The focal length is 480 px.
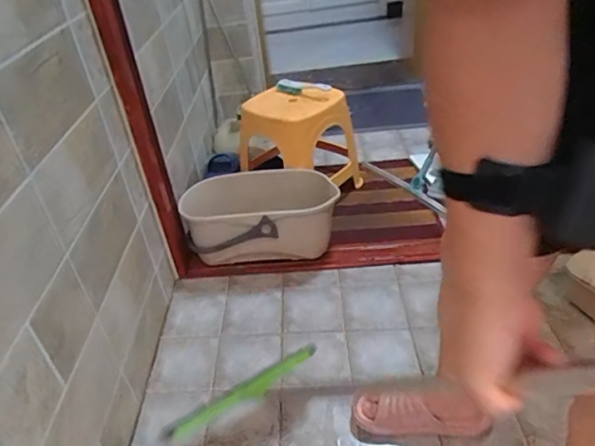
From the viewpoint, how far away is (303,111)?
56.46 inches

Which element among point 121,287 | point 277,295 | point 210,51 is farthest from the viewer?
point 210,51

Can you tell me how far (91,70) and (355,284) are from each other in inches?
31.78

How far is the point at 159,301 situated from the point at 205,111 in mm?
905

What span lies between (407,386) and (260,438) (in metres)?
0.31

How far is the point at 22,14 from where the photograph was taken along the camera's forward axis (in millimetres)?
693

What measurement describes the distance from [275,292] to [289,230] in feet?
0.58

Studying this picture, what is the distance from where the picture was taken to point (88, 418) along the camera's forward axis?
2.620ft

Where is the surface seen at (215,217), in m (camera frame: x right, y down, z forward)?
(-0.222, -0.015, 1.270)

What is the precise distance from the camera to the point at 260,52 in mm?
2053

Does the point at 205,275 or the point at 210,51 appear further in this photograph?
the point at 210,51

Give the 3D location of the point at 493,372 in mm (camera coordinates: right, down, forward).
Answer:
(144, 111, 371)

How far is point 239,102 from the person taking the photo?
2.15 metres

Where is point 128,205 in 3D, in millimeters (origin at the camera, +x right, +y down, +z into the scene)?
(-380, -40, 1051)

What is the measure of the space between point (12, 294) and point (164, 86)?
0.88 meters

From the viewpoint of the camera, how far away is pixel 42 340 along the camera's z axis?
69.0cm

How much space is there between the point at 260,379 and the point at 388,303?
1.446 ft

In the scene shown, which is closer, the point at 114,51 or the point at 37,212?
the point at 37,212

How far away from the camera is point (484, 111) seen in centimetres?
32.7

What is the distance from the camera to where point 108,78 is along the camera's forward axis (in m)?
0.96

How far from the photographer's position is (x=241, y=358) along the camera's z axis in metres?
1.11

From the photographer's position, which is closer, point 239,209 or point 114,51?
point 114,51

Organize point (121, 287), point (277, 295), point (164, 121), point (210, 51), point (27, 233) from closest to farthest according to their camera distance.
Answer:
point (27, 233) < point (121, 287) < point (277, 295) < point (164, 121) < point (210, 51)
